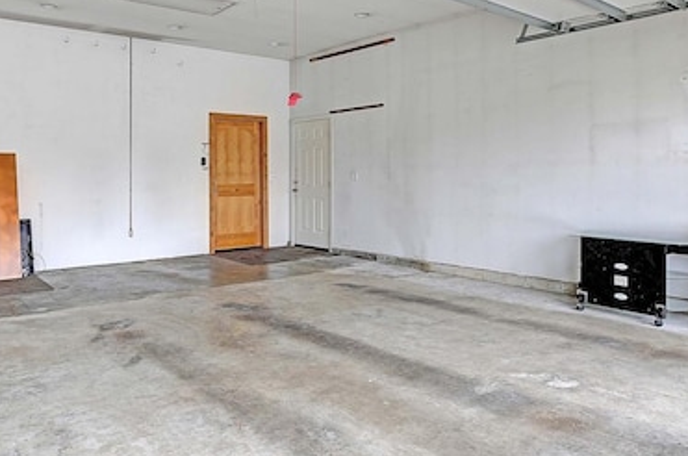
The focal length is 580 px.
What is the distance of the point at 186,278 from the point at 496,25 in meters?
4.63

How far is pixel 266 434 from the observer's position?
113 inches

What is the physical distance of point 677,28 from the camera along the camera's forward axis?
18.0 feet

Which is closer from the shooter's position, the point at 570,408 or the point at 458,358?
the point at 570,408

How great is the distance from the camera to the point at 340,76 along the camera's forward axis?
28.0 ft

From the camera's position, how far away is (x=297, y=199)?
31.0ft

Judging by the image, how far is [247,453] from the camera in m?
2.67

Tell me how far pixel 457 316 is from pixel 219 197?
15.3 feet

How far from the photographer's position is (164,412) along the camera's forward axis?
3.07m

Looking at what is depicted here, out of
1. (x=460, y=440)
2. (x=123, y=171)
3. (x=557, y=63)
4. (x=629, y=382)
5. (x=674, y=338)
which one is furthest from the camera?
(x=123, y=171)

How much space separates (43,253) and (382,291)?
4229 millimetres

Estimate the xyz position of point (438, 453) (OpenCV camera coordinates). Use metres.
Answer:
(0.41, 1.00, 2.76)

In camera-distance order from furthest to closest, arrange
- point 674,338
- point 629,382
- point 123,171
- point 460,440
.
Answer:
point 123,171, point 674,338, point 629,382, point 460,440

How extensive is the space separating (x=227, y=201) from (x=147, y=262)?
1.60 meters

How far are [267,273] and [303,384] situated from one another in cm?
374

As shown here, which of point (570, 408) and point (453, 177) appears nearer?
point (570, 408)

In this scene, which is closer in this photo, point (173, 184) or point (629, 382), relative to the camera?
point (629, 382)

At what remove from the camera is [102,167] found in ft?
24.4

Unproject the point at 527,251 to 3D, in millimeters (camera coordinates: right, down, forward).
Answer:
(2003, 232, 6697)

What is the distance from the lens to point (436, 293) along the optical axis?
6247 mm

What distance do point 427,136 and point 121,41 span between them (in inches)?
168

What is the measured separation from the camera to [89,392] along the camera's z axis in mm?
3315

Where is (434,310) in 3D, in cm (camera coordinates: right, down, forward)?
(81, 73, 551)
